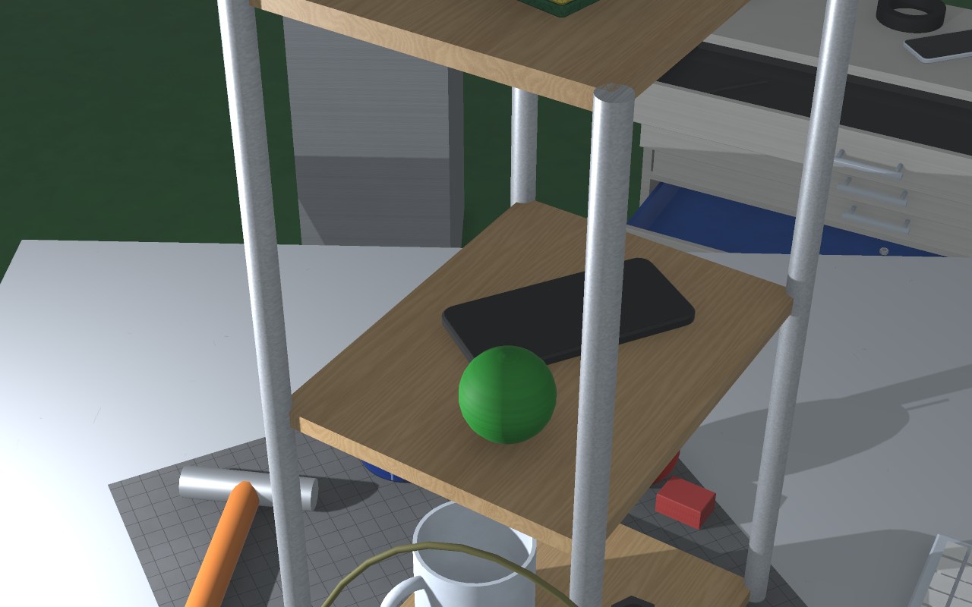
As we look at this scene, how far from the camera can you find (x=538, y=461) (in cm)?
88.9

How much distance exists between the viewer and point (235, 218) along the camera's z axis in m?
2.96

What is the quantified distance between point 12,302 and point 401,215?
39.19 inches

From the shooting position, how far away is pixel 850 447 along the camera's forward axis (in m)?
1.33

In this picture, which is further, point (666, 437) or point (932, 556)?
point (932, 556)

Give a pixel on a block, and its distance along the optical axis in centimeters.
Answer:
[685,501], 124.9 centimeters

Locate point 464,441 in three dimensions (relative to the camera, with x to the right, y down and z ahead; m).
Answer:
(-0.013, 0.081, 0.903)

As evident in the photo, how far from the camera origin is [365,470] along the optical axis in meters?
1.31

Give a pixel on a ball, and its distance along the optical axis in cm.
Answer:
(507, 394), 86.5 cm

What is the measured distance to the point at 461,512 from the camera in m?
1.14

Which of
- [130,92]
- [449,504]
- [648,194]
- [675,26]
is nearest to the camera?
[675,26]

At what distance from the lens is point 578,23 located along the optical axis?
725 millimetres

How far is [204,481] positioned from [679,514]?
1.268 feet

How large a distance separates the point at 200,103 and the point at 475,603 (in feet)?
7.89

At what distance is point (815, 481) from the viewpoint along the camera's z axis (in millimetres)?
1299

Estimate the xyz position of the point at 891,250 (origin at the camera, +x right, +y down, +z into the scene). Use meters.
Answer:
(0.700, -0.091, 2.670)

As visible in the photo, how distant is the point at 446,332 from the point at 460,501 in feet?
0.48

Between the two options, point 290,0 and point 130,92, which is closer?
point 290,0

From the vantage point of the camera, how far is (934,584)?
3.876 ft
